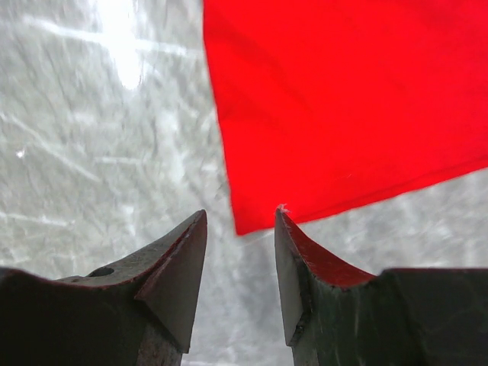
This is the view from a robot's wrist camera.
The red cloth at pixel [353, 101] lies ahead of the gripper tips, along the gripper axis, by 3.6 in.
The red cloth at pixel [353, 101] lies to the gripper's right.
